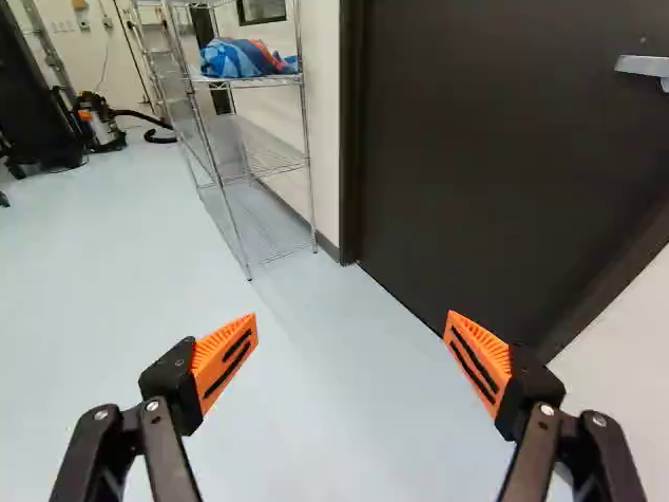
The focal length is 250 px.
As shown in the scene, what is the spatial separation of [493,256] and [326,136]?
74.9cm

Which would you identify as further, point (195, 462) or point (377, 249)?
point (377, 249)

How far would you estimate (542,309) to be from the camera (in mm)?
617

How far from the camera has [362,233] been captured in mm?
1204

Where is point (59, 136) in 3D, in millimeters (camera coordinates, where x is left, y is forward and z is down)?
(2883, 2696, -1196)

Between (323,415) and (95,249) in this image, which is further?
(95,249)

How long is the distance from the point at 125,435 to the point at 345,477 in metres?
0.80

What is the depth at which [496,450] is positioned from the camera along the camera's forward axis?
27.73 inches

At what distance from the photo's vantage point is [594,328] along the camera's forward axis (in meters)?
0.48

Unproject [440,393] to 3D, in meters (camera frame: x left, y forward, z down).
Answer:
(-0.372, 0.838, 0.499)

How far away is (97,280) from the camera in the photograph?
1.32 metres

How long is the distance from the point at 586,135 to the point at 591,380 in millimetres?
527

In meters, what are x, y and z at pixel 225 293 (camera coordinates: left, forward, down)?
(0.527, 1.224, 0.204)

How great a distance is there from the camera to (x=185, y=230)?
5.527ft

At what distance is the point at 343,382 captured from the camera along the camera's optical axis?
0.87m

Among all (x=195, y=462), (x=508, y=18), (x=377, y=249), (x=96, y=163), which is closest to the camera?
(x=508, y=18)

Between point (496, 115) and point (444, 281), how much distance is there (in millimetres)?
522

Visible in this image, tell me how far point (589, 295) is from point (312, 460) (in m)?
0.80

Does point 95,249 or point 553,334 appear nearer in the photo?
point 553,334

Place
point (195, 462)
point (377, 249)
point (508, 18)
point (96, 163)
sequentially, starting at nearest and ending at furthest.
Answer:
1. point (508, 18)
2. point (195, 462)
3. point (377, 249)
4. point (96, 163)

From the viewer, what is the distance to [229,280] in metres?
1.29

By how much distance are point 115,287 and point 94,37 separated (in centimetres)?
411.1

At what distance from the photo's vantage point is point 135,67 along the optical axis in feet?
12.25
